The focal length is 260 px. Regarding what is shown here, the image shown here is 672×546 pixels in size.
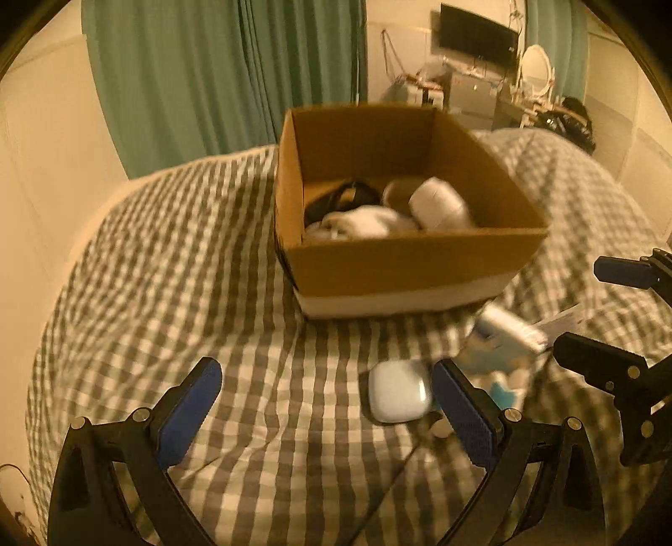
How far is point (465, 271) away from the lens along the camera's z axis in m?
0.153

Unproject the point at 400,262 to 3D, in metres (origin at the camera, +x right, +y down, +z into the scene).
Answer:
(0.042, -0.015, 0.144)

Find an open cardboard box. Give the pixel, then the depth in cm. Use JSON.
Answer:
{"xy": [403, 261], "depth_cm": 14.2}

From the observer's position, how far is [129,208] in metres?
0.311

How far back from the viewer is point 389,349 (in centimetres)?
20.5

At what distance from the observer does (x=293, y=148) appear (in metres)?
0.254

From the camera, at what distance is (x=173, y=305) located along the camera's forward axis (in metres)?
0.198

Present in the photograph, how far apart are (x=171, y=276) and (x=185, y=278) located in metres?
0.015

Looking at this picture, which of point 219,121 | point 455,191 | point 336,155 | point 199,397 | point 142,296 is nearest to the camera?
point 199,397

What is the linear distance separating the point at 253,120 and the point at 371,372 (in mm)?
2080

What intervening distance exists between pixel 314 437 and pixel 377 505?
0.209 ft

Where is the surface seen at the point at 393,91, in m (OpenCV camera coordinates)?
(0.526, -1.548, 1.548)

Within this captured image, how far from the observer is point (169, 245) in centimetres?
26.4

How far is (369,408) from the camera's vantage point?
176 millimetres

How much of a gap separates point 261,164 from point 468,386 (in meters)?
0.376

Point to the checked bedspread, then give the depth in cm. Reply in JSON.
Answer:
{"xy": [189, 294], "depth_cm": 21.6}

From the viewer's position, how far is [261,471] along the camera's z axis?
12.2 cm

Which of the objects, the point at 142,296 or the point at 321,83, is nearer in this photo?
the point at 142,296

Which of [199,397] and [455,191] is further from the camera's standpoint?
[455,191]

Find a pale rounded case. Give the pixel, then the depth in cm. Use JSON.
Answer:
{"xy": [397, 395], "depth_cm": 17.1}
